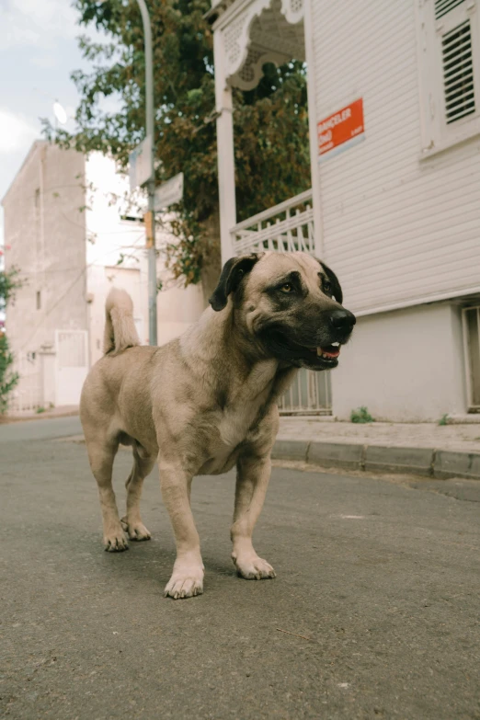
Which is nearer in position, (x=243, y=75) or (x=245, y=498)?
(x=245, y=498)

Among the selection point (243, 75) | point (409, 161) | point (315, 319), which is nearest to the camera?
point (315, 319)

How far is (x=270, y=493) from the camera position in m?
5.07

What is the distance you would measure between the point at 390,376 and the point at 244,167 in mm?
7098

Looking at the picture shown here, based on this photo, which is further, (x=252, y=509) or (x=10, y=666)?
(x=252, y=509)

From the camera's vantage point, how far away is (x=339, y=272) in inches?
352

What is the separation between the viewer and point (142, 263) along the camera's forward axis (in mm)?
22141

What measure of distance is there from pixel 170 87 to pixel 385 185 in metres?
7.26

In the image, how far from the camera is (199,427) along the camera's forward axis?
2725mm

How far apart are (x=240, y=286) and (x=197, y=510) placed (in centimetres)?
216

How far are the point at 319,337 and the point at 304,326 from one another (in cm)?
8

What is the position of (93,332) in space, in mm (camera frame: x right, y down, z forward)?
(-4791, -901, 20844)

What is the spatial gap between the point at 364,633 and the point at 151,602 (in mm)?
858

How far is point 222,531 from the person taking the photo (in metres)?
3.81

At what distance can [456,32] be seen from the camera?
7.33 meters

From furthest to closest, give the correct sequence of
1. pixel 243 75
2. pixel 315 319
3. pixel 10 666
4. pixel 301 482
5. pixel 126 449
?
pixel 243 75
pixel 126 449
pixel 301 482
pixel 315 319
pixel 10 666

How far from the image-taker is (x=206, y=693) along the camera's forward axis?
1688mm

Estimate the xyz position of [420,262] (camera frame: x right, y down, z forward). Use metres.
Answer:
(2.17, -1.17, 7.68)

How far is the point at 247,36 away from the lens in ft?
34.9

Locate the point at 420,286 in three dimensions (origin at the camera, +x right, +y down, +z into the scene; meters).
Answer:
(2.17, -0.88, 7.68)

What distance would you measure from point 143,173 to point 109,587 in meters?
9.03

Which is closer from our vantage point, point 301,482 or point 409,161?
point 301,482

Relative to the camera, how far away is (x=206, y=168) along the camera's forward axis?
12.8 meters
